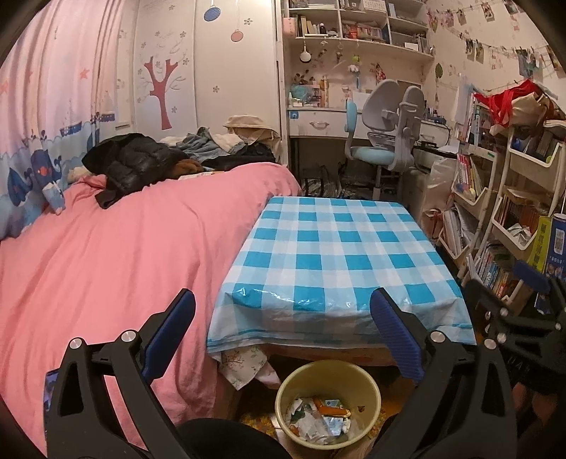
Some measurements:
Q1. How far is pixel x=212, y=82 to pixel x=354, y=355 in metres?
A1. 1.674

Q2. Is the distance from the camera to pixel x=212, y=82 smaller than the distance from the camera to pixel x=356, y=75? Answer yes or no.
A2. Yes

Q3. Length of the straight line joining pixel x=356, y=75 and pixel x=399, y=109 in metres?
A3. 0.984

